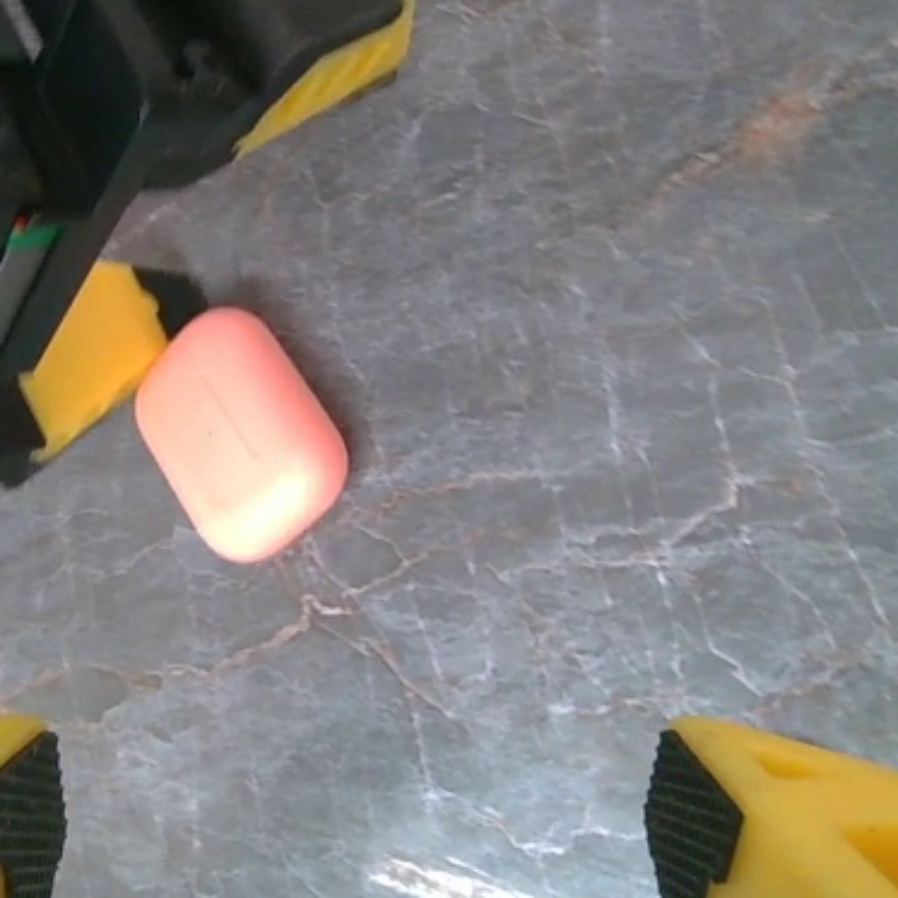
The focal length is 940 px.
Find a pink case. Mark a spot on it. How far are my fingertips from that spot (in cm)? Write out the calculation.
Where the fingertips would meet: at (355, 760), depth ≈ 9.3 cm
Pink case: at (241, 432), depth ≈ 22.3 cm
Ahead = object depth − fingertip depth = 22.3 − 9.3 = 13.0 cm
Right of the fingertips ≈ -2.6 cm
Down from the fingertips ≈ -2.9 cm
Straight-line distance = √(ahead² + right² + down²) = √(13.0² + (-2.6)² + (-2.9)²) = 13.6 cm
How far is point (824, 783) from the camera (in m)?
0.07
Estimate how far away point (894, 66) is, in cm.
17.7
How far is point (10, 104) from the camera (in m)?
0.13
